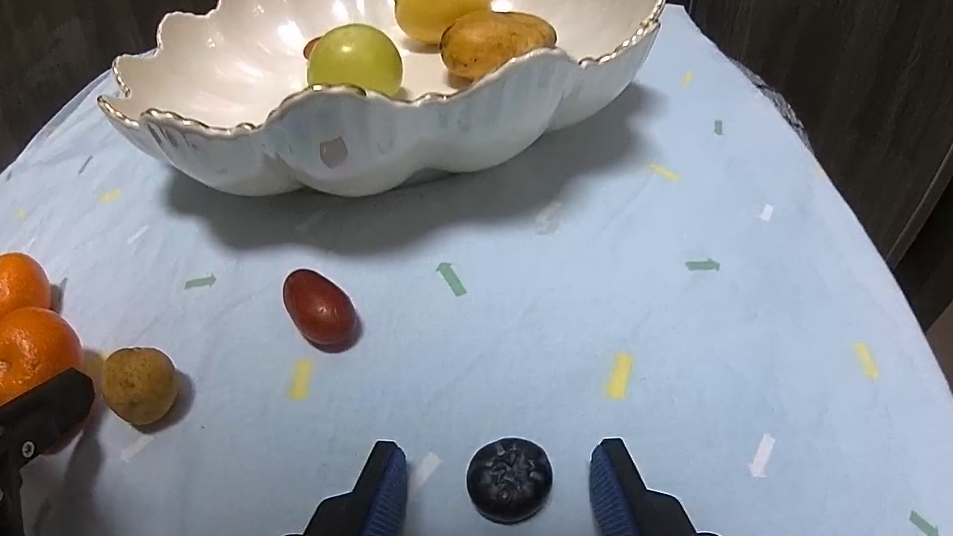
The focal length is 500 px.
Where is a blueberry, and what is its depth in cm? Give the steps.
Position in the image: (511, 481)
Edge pixels: (470, 496), (549, 464)
Size in the image = √((549 - 470)² + (496 - 464)²) = 85 px
Real size ≈ 2.1 cm
Depth = focal length · real size / size in the image = 500 · 2.1 / 85 = 12.4 cm
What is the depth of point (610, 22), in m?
0.23
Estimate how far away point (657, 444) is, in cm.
13.0
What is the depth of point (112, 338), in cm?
15.4
